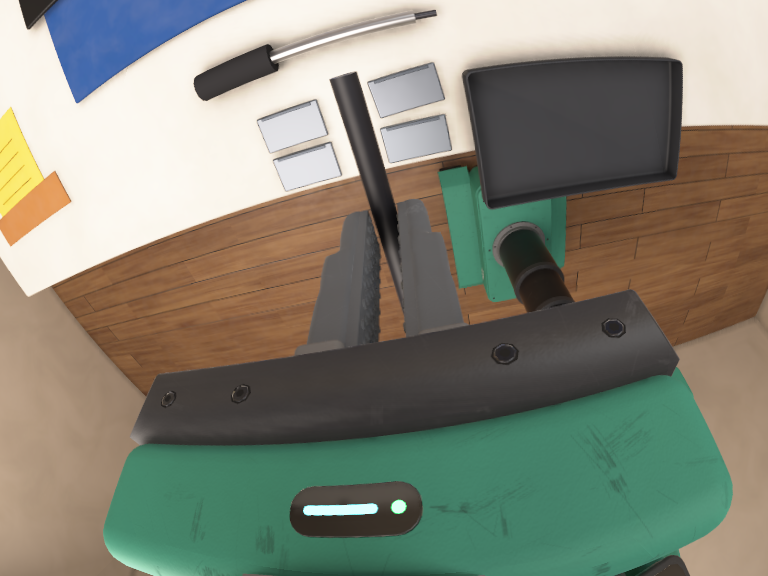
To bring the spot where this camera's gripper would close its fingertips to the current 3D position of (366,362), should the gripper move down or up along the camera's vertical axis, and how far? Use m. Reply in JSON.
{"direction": "down", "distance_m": 0.039}

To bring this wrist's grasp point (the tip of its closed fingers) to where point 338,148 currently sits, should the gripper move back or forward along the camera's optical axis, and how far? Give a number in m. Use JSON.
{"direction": "forward", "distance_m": 0.379}

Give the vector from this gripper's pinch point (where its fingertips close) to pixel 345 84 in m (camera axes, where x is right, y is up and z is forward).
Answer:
(-0.015, 0.043, -0.041)

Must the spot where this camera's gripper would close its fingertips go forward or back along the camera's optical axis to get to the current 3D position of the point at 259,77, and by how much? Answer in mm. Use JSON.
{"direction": "forward", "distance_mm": 285}

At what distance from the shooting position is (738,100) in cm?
40.4

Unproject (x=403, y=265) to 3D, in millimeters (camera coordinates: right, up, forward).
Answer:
(6, 7, 109)

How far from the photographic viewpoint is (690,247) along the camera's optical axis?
1468 millimetres

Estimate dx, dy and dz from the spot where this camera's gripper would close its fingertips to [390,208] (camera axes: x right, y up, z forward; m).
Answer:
(0.001, 0.005, -0.009)

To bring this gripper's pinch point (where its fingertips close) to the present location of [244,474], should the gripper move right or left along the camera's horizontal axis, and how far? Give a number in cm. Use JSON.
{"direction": "left", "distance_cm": 2.5}

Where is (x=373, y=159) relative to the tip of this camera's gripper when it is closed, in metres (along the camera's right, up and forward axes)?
(-0.006, 0.021, -0.023)

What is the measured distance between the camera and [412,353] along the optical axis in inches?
2.54

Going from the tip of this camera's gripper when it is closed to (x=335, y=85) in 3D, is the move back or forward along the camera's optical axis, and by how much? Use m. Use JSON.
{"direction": "back", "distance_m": 0.040}

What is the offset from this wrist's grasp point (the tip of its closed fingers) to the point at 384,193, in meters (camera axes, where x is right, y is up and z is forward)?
(-0.002, 0.010, -0.014)

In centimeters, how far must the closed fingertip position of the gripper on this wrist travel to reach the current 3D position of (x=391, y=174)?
122.7

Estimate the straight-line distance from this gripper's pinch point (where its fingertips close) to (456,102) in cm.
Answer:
42.6

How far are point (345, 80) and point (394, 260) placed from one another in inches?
3.01

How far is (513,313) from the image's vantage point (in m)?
1.747

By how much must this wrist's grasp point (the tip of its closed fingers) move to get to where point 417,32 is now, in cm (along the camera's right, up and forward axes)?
(4.4, 32.6, 26.8)
